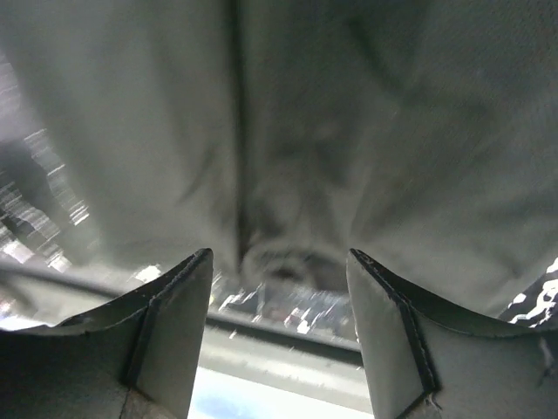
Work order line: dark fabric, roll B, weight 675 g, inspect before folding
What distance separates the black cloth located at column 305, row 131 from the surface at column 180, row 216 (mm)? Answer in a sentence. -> The distance from the black cloth located at column 305, row 131 to the surface at column 180, row 216 is 90 mm.
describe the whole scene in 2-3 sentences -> A wrist-camera view with two dark gripper fingers at the bottom, facing a large dark grey piece of fabric with creases. Shiny, blurry reflections show around the fabric's lower edge and at the left, with a pale strip and a bright area at the bottom. A bit of black and white patterned material is visible at the right edge.
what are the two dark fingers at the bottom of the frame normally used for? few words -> Gripping and holding objects
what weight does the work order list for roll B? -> The work order lists roll B at 675 g.
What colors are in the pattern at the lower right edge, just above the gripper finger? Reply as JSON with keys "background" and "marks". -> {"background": "black", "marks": "white"}
